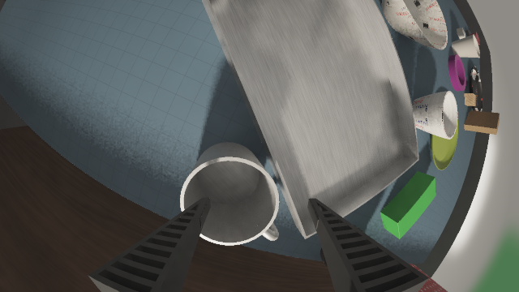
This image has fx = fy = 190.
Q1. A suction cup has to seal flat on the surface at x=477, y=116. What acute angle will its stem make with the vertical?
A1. 90 deg.

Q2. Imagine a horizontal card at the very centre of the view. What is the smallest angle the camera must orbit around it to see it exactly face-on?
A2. 14 deg.

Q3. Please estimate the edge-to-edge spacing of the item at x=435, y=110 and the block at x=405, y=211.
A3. 84 millimeters.

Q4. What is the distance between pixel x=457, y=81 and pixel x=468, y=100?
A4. 140 millimeters.

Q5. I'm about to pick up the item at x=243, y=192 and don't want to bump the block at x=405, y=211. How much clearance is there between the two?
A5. 227 millimeters.

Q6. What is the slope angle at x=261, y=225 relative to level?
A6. 89 deg.

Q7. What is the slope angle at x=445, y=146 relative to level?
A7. 1 deg.

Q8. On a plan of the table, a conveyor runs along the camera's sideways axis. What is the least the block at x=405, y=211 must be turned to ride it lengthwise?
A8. 32 deg.

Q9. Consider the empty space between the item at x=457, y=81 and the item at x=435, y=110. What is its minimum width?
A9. 199 millimeters.

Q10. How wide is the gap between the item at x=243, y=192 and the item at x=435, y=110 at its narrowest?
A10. 294 millimeters.

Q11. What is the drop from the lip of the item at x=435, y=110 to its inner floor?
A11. 76 millimeters.

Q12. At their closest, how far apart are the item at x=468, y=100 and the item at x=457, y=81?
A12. 52 millimeters.

